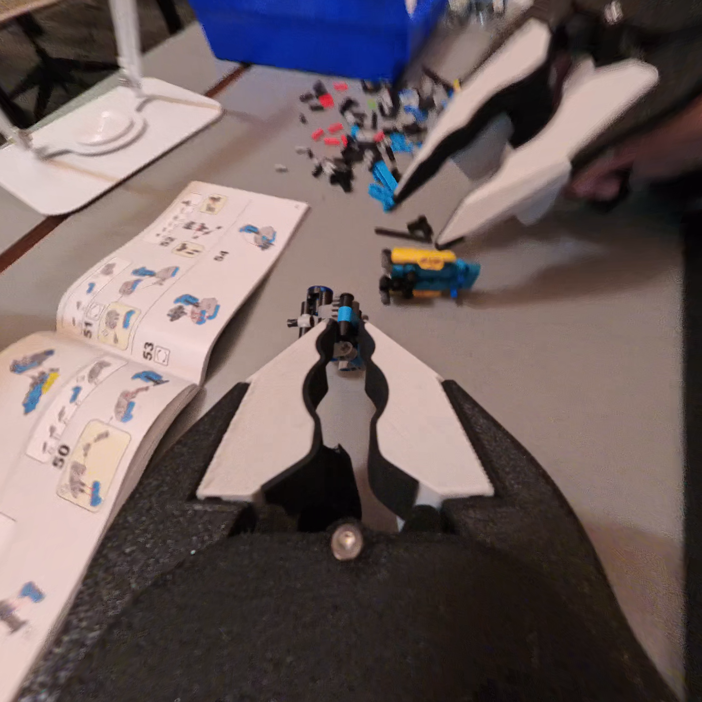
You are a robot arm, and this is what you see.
The spot at pixel 621,462 vs the spot at pixel 154,335, which is nearer the lens?
(A) the spot at pixel 621,462
(B) the spot at pixel 154,335
Answer:
(A) the spot at pixel 621,462
What depth would a depth sensor at the camera report for the spot at pixel 535,378?
(A) 185mm
(B) 384mm
Answer:
(A) 185mm
Which is at a greater distance from the camera, the spot at pixel 299,212 or the spot at pixel 330,510?
(A) the spot at pixel 330,510
(B) the spot at pixel 299,212
Answer:
(B) the spot at pixel 299,212
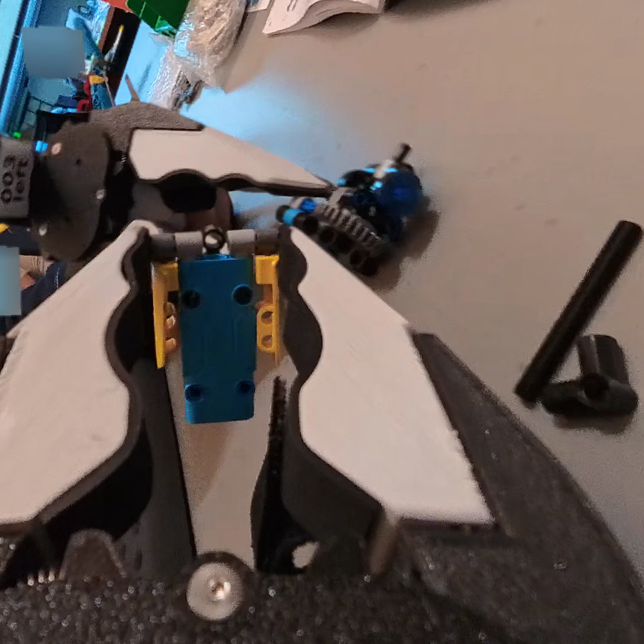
The spot at pixel 258,385 vs the spot at pixel 467,301, which is nearer the lens?
(A) the spot at pixel 258,385
(B) the spot at pixel 467,301
Answer:
(B) the spot at pixel 467,301
What depth would a depth sensor at the camera report for the spot at pixel 253,210?
(A) 154mm
(B) 1251mm
(C) 623mm
(D) 310mm
Answer:
(D) 310mm
Which is at a greater distance from the camera, the spot at pixel 463,593 or the spot at pixel 75,146?
(A) the spot at pixel 463,593
(B) the spot at pixel 75,146
Answer:
(B) the spot at pixel 75,146
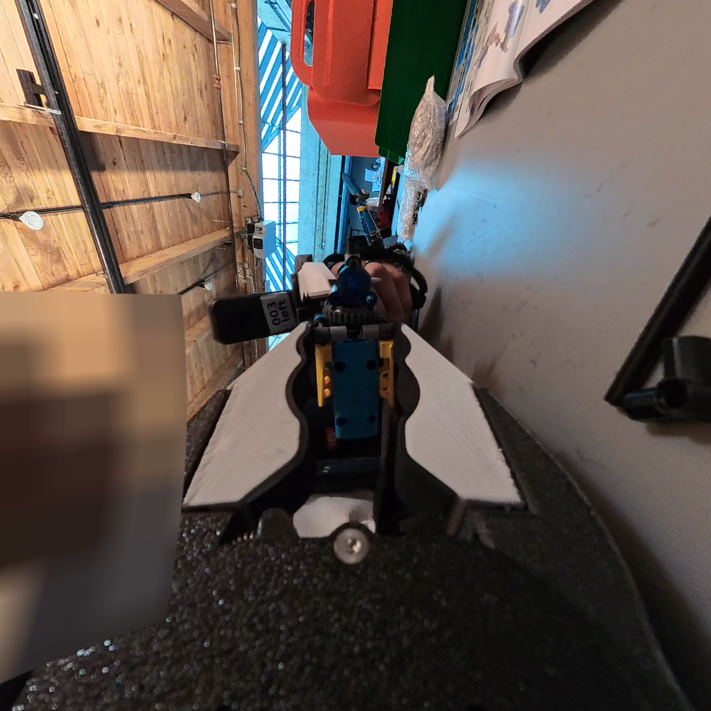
The spot at pixel 79,48 vs the spot at pixel 437,450, which is nearer the lens?
(A) the spot at pixel 437,450
(B) the spot at pixel 79,48
Answer:
(A) the spot at pixel 437,450
What depth would a depth sensor at the camera report for the spot at pixel 541,651?
(A) 21mm
(B) 76mm
(C) 41mm
Answer:
(C) 41mm
Which is at a greater distance from the camera, the spot at pixel 331,702 or the spot at pixel 150,262?
(A) the spot at pixel 150,262
(B) the spot at pixel 331,702
Answer:
(A) the spot at pixel 150,262
